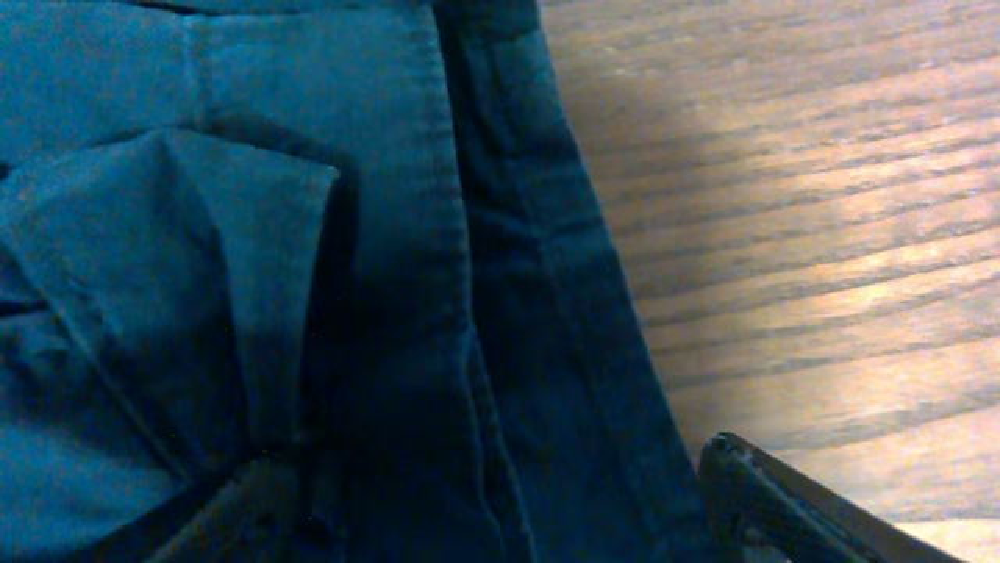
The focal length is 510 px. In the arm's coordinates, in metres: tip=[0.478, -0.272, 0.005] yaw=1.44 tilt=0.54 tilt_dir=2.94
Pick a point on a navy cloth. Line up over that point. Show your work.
Navy cloth: at (310, 271)
Going straight down, the gripper lands at: (498, 453)
Gap right in the picture: about -0.036 m
Gap up in the picture: about 0.035 m
Picture right, in the arm's axes = (cos(yaw), sin(yaw)) = (cos(1.44), sin(1.44)) = (0.130, 0.991)
Picture up, in the arm's axes = (-sin(yaw), cos(yaw)) = (-0.991, 0.130)
Move = gap right * picture right + gap up * picture up = -0.036 * (0.130, 0.991) + 0.035 * (-0.991, 0.130) = (-0.039, -0.031) m
Goal = tip + move = (0.478, -0.272) + (-0.039, -0.031) = (0.439, -0.303) m
Length of the move = sqrt((-0.039)^2 + (-0.031)^2) = 0.050 m
Already lined up (within 0.02 m)? 0.050 >= 0.02, so no
